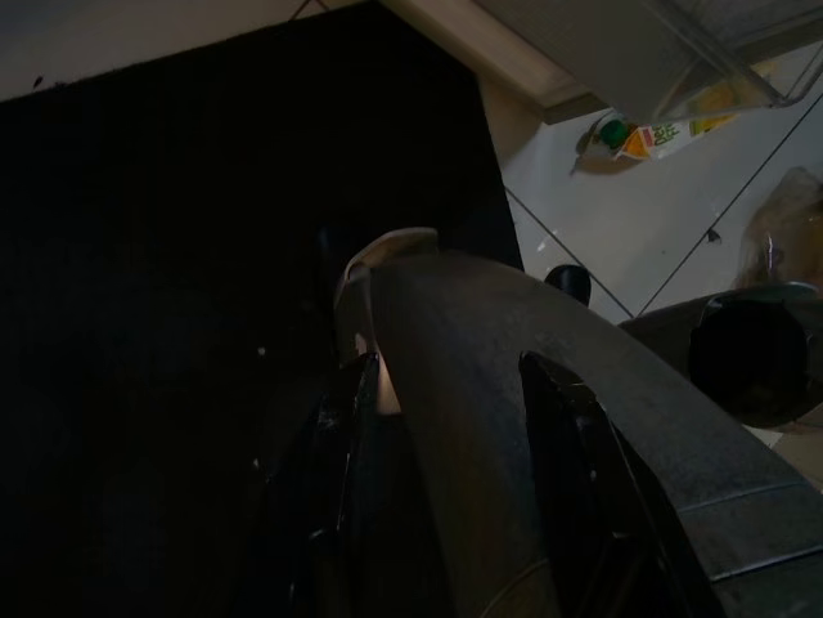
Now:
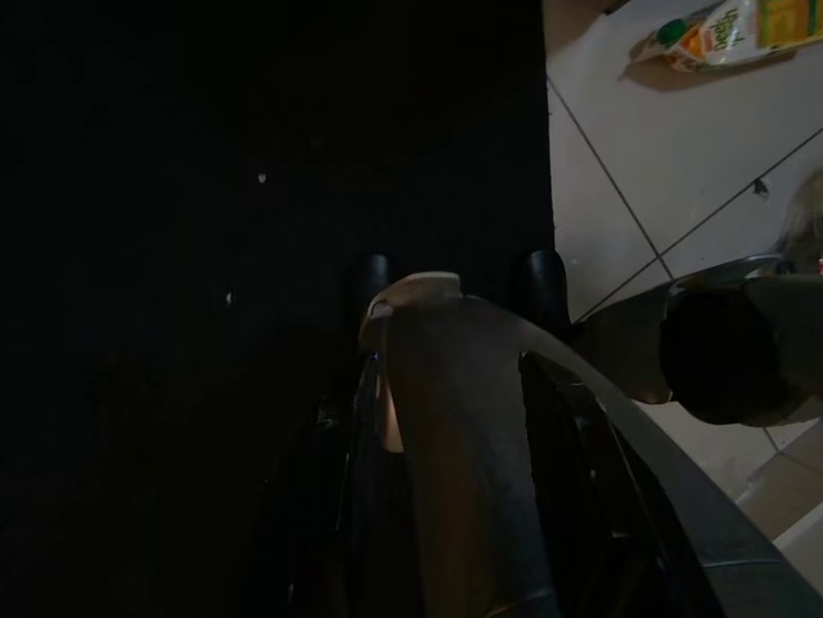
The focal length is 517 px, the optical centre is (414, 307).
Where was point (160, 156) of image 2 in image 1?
[158, 365]
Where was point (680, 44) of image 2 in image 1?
[624, 149]
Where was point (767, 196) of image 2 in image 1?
[720, 241]
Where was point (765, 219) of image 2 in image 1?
[722, 261]
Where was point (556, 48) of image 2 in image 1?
[507, 160]
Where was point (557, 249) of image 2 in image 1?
hidden
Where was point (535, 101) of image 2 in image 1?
[498, 215]
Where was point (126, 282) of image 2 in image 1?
[157, 484]
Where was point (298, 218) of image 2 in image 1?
[303, 384]
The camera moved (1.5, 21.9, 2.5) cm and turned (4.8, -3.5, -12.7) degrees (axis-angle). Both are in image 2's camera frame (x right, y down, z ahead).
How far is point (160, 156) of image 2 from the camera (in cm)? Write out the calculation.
Same point in image 1: (158, 365)
Lens distortion: small
Without the rotation = (158, 365) rotated by (-4.8, 3.5, 12.7) degrees = (183, 353)
Parallax in y = 353 - 156 = 197 px
Pixels from centre = 353 - 307 = 46 px
Depth = (focal length * move down - pixels from centre * move ahead) / parallax = (517 * 21.9 - 46 * 2.5) / 197 = (11322.3 - 115) / 197 = 11207.3 / 197 = 56.9 cm
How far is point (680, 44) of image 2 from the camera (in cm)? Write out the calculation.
Same point in image 1: (624, 149)
Lens distortion: small
Without the rotation = (624, 149) rotated by (-4.8, 3.5, 12.7) degrees = (683, 245)
Parallax in y = 245 - 44 = 201 px
Pixels from centre = 245 - 307 = -62 px
Depth = (focal length * move down - pixels from centre * move ahead) / parallax = (517 * 21.9 - (-62) * 2.5) / 201 = (11322.3 - (-155)) / 201 = 11477.3 / 201 = 57.1 cm
